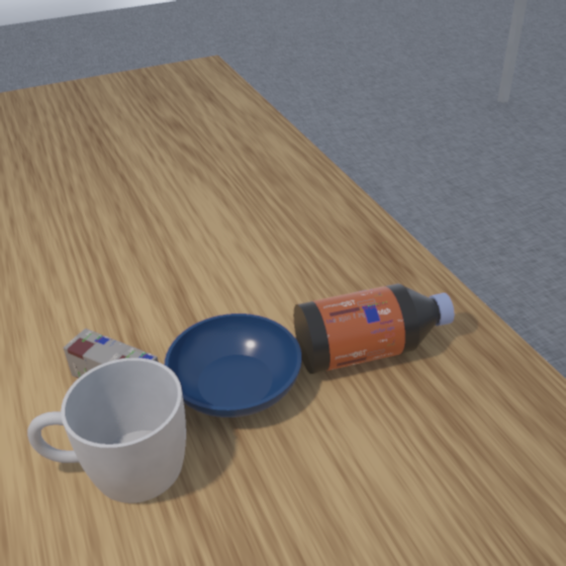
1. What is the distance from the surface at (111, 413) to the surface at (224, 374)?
~4.4 inches.
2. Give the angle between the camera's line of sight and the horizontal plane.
~38°.
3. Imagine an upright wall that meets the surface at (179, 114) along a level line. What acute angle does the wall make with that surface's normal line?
~0°.
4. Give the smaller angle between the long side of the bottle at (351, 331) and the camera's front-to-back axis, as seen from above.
~75°.
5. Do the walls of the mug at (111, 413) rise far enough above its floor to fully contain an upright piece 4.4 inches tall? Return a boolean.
False
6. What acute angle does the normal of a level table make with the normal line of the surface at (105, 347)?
~0°.
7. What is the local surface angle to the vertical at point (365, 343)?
~16°.
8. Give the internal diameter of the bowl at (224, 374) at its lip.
~4.6 inches.
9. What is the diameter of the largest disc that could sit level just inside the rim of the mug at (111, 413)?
~3.3 inches.
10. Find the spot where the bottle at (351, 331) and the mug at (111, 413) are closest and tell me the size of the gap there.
~5.0 inches.
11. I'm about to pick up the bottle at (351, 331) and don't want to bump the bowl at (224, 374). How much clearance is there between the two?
~0.3 inches.
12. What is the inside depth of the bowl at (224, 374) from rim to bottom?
~1.2 inches.
